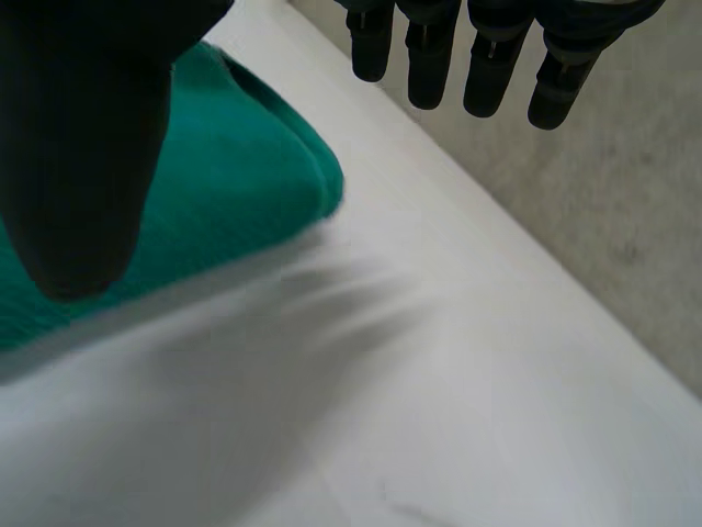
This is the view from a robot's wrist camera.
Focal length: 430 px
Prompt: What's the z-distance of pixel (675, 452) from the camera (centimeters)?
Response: 37.4 cm.

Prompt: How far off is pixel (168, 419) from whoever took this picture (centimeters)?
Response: 15.7 cm.

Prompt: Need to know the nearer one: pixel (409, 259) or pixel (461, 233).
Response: Pixel (409, 259).

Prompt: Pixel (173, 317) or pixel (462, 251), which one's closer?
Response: Pixel (173, 317).

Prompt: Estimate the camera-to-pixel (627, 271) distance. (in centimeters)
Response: 56.5 cm.

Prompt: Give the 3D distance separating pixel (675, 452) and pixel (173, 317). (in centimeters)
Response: 43.2 cm.

